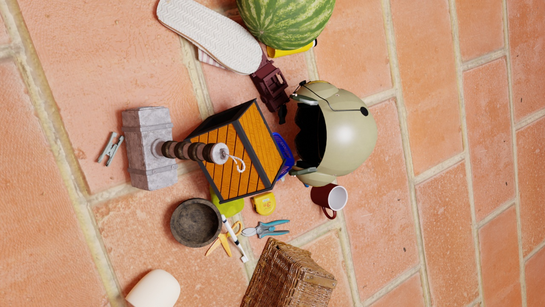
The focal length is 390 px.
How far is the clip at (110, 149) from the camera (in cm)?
84.7
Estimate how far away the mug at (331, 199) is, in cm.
114.3
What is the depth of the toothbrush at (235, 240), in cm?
100.8
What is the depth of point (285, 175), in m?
1.10
